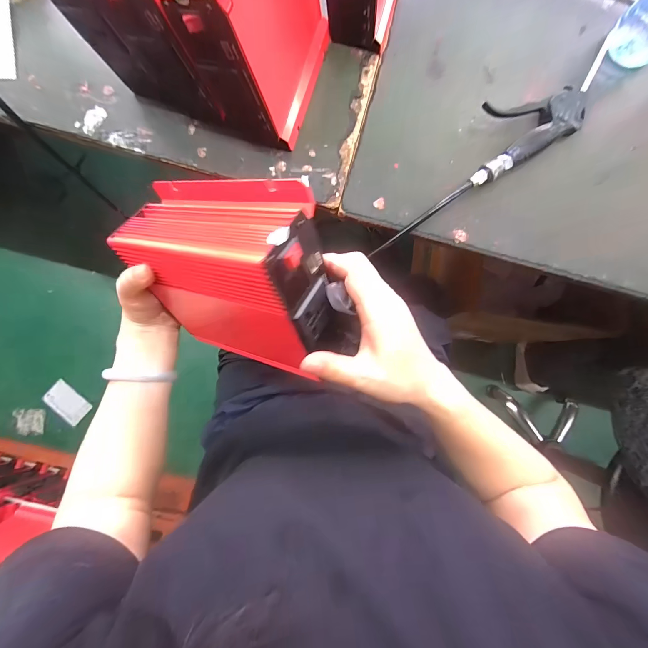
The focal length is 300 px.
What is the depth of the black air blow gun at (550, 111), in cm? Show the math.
Edges: (613, 31), (472, 186)
True size ≈ 26.5 cm
Size in pixels = √((613 − 472)² + (186 − 31)²) = 210 px
Depth = focal length × true size / size in pixels = 300 × 26.5 / 210 = 37.9 cm
